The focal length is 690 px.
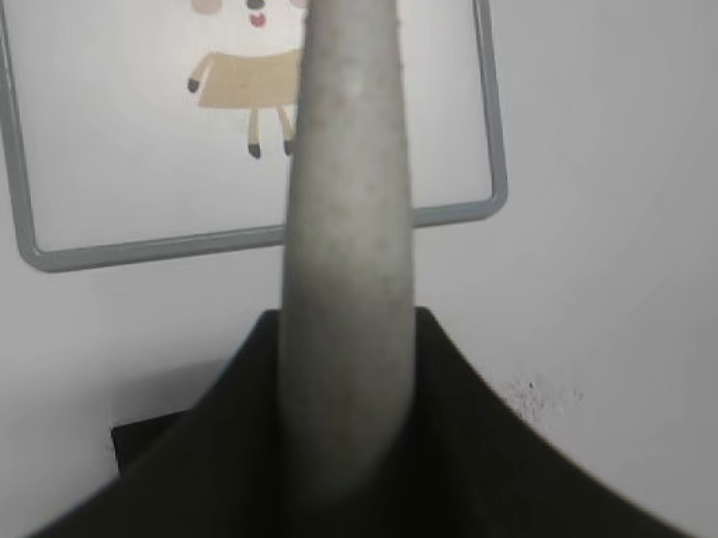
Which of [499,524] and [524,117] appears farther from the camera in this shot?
[524,117]

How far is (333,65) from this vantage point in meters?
0.08

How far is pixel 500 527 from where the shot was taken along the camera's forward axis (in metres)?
0.06

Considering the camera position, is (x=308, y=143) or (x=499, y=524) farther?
(x=308, y=143)

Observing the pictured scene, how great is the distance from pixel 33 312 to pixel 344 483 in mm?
263

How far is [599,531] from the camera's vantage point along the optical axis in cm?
6.2

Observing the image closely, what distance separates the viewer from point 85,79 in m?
0.30

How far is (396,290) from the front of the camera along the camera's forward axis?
0.09 meters

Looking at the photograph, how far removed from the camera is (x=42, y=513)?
0.32 metres

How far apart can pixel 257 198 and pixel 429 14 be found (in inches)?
4.63

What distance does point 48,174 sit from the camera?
300mm

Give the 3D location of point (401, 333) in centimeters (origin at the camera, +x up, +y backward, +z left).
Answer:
(-0.8, -8.9, -0.5)

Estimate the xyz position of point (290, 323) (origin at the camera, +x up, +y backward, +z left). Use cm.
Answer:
(-0.7, -9.0, 0.9)

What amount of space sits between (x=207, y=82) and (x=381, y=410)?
249 mm

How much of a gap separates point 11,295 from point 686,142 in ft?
1.08

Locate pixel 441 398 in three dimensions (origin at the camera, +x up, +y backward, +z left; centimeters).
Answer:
(-1.6, -8.8, -1.0)

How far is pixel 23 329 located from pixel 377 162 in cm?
27.4

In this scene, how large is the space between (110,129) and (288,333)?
24.4cm

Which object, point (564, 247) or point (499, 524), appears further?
point (564, 247)

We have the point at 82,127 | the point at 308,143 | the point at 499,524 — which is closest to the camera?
the point at 499,524

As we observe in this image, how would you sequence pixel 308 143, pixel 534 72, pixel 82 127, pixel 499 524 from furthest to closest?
pixel 534 72, pixel 82 127, pixel 308 143, pixel 499 524

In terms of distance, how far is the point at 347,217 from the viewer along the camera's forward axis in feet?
0.28

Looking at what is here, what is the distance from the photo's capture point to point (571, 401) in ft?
1.16
